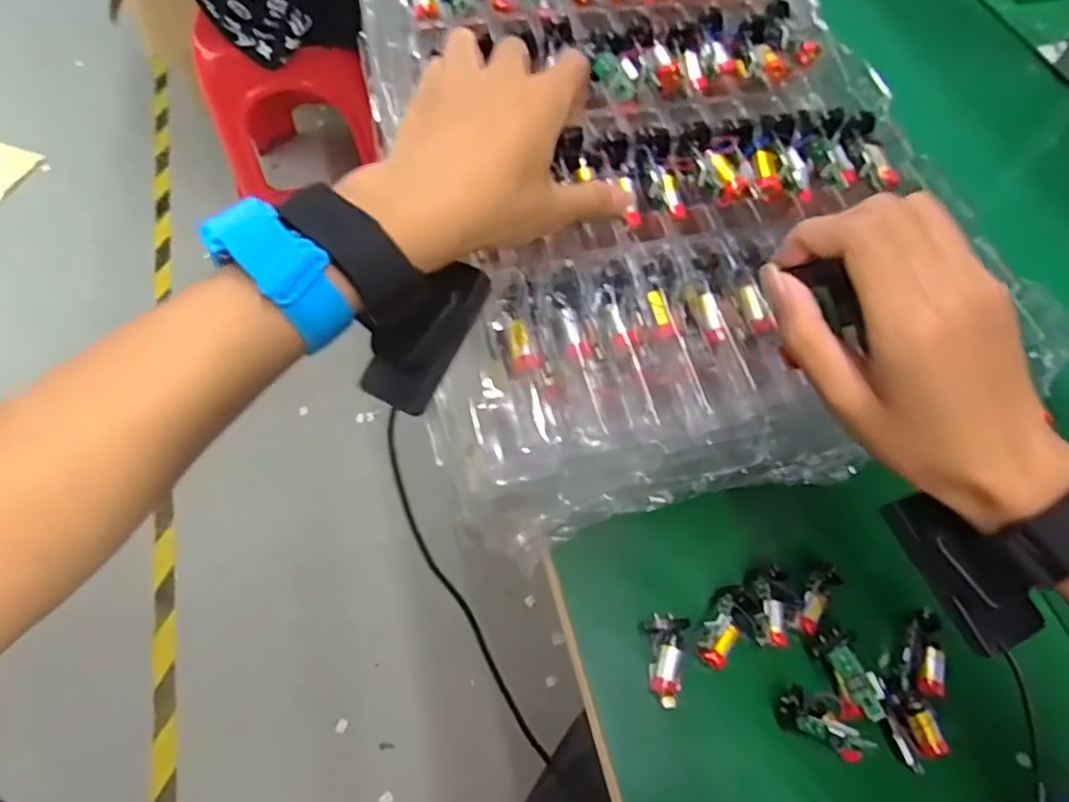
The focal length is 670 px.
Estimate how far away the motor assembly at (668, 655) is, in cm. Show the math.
Edge pixels: (671, 614), (661, 707)
Physical size: about 6.2 cm
Size in pixels = sqrt((671 - 661)^2 + (707 - 614)^2) = 94 px
Distance = focal length * physical size / size in pixels = 670 * 6.2 / 94 = 44.2 cm
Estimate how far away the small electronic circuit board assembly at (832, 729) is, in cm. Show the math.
Edge pixels: (777, 695), (877, 749)
Physical size: about 7.0 cm
Size in pixels = sqrt((877 - 777)^2 + (749 - 695)^2) = 114 px
Distance = focal length * physical size / size in pixels = 670 * 7.0 / 114 = 41.1 cm
